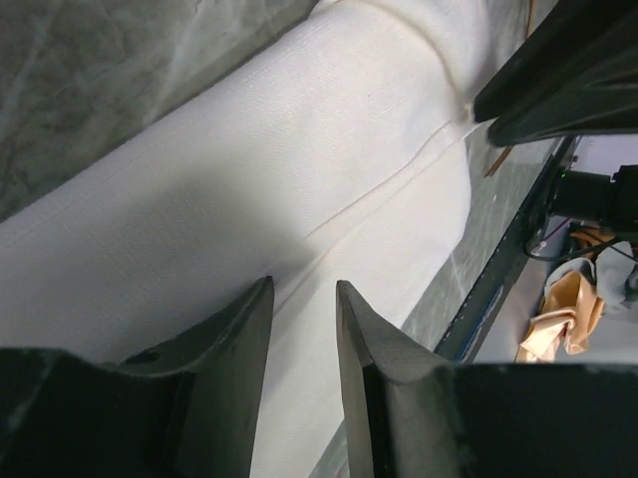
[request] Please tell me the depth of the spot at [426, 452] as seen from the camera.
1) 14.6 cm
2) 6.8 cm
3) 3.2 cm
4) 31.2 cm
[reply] 3
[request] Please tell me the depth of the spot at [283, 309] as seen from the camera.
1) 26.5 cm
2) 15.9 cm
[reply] 2
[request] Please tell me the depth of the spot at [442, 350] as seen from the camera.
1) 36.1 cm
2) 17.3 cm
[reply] 1
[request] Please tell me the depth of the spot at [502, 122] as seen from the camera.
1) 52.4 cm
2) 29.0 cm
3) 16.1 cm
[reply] 3
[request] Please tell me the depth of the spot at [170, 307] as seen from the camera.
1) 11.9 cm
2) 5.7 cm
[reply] 1
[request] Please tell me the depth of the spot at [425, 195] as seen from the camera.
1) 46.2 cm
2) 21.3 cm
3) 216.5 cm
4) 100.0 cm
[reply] 2
